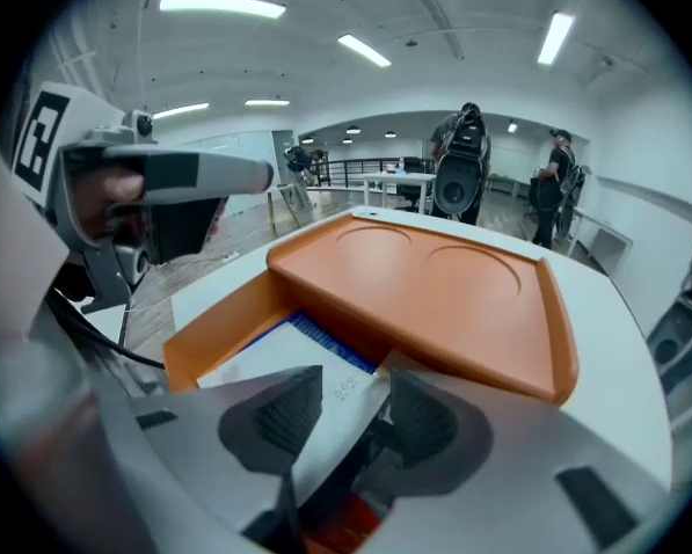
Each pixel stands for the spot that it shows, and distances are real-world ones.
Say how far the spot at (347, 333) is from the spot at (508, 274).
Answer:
14.4 centimetres.
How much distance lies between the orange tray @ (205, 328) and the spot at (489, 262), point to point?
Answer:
26.0 centimetres.
